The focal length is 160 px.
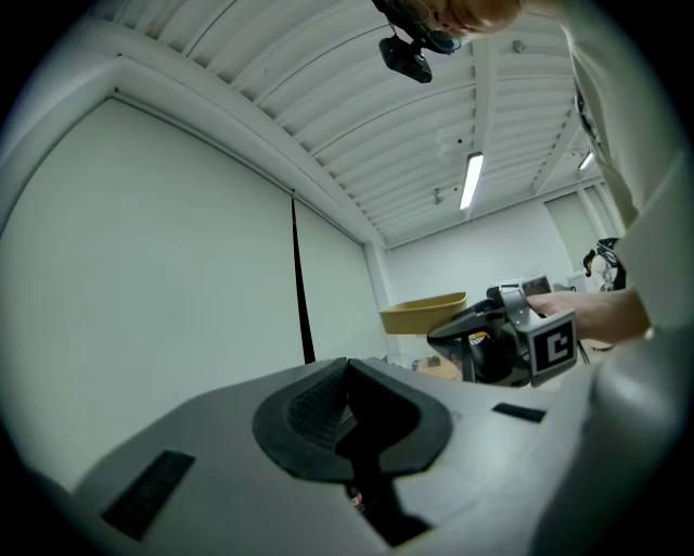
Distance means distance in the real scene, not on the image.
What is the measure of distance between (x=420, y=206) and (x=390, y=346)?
104.44 inches

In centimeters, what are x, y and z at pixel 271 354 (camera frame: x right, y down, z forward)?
(-46.8, 47.7, 91.1)

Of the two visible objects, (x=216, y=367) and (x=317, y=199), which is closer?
(x=216, y=367)

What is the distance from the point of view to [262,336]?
2.954 feet

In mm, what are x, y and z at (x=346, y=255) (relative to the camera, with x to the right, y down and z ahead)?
(-11, -319, 2347)

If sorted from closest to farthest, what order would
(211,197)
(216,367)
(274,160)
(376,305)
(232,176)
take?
(216,367), (211,197), (232,176), (274,160), (376,305)

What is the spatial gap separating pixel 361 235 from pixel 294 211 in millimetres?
1538

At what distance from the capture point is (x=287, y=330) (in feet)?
3.555

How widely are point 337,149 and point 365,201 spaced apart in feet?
3.479

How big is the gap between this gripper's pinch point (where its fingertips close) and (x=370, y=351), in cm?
217.7

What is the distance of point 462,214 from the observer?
316.0cm

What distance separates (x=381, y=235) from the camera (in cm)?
370.7

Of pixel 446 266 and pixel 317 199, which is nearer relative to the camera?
pixel 317 199

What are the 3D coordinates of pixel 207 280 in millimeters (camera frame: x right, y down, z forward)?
(-722, 15, 699)

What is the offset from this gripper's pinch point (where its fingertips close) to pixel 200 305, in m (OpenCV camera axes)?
(-0.720, 0.082, 0.521)

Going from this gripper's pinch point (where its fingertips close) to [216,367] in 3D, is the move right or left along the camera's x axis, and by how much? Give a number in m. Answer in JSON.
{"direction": "left", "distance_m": 0.633}

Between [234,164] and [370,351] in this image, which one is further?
[370,351]

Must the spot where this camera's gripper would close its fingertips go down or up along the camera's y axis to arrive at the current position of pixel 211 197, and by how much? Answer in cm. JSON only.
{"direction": "up", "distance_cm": 56.7}

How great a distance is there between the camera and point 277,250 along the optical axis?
1.216 metres

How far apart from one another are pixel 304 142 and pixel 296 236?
3.294 ft

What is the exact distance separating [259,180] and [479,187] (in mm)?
3633

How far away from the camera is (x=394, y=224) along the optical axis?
3355 mm

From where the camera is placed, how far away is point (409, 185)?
2270 mm

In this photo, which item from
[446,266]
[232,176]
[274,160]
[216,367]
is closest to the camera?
[216,367]

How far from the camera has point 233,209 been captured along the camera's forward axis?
94.1 cm

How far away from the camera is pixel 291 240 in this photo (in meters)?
1.403

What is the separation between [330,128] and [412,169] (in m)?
1.287
